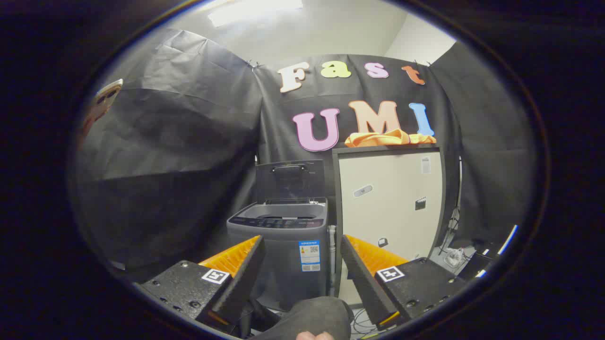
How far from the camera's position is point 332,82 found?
0.864 m

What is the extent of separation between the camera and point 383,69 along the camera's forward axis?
79.1 cm

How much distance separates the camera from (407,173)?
0.375 metres

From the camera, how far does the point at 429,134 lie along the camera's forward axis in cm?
76.4

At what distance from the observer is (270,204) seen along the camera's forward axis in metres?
0.757

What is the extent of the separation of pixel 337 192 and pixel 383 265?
1.108 feet

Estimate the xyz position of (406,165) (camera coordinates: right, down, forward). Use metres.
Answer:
(0.287, -0.033, 0.374)

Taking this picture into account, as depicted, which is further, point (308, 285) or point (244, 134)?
point (244, 134)

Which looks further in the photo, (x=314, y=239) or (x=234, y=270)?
(x=314, y=239)

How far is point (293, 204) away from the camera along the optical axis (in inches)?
29.09

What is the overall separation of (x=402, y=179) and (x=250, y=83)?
3.660 feet

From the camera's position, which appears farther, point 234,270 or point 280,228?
point 280,228

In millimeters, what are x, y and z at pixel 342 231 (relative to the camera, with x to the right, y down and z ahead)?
(102, 181, 411)

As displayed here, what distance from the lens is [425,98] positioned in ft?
2.448

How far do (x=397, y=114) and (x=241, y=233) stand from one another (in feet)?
3.638

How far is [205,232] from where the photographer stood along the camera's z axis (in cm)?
51.8

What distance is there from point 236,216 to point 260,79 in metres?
1.131
